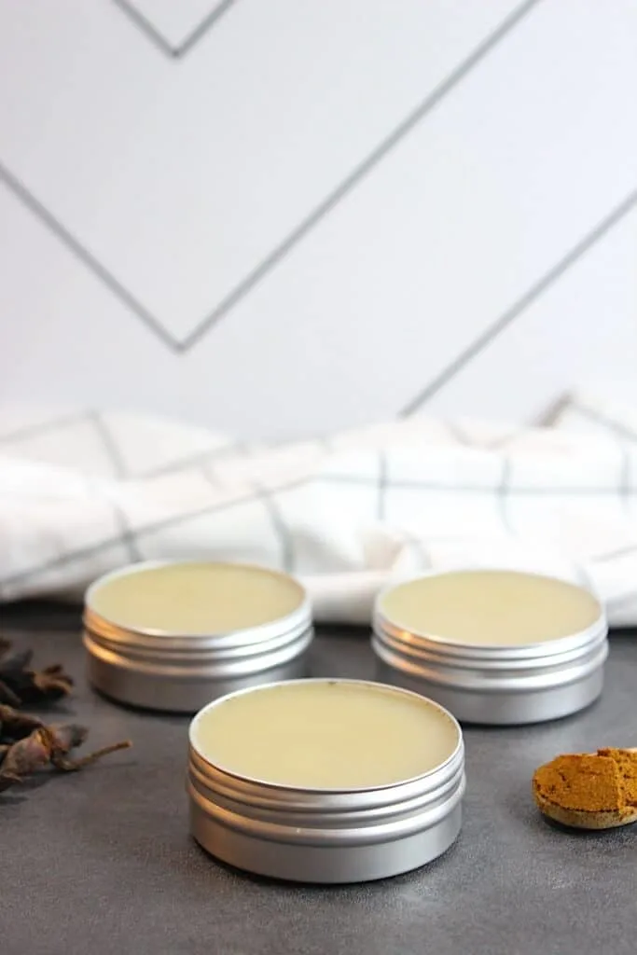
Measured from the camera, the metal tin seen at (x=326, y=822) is 45 cm away.
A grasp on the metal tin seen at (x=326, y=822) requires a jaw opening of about 6 cm.
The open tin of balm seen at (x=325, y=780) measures 7 cm across.
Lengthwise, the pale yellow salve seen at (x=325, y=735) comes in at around 7 cm.
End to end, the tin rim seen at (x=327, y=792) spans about 6 cm.
